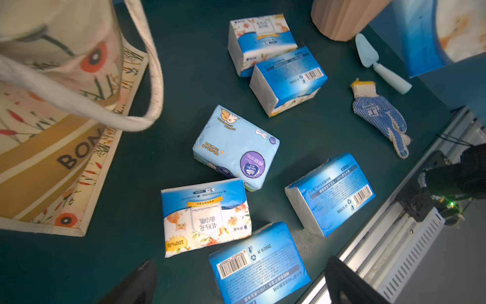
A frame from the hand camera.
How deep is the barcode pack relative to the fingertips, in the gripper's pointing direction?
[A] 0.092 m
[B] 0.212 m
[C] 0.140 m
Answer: A
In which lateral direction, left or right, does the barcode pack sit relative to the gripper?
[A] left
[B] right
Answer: B
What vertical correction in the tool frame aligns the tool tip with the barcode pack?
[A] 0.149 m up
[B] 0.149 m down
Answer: B
